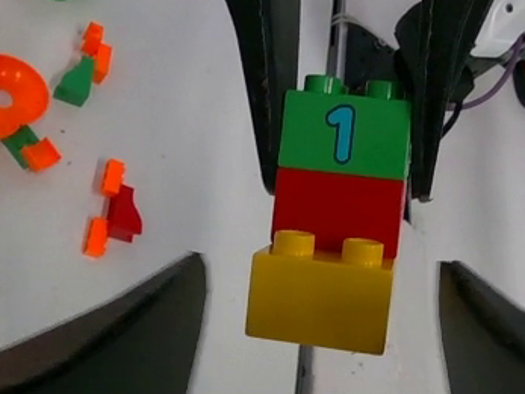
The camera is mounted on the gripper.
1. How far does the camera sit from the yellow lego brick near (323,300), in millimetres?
130mm from the camera.
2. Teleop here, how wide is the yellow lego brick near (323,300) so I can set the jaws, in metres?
Best guess: 0.02m.
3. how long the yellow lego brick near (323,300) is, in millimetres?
I'd say 31mm.
